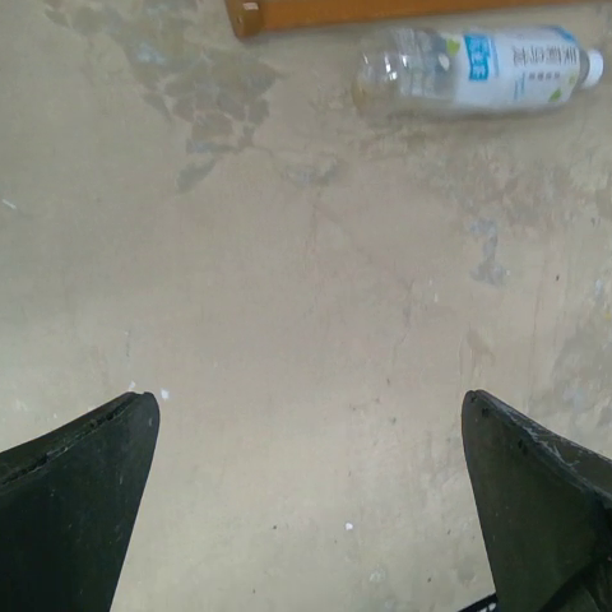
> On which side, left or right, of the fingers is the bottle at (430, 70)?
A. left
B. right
B
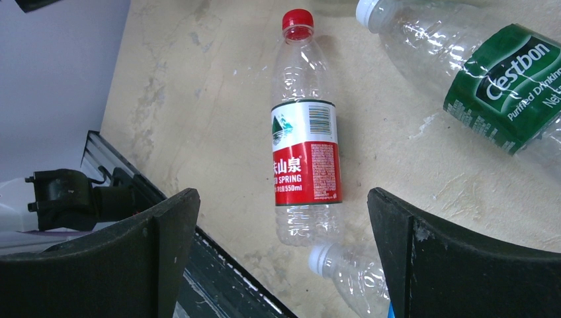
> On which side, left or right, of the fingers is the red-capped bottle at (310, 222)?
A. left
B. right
B
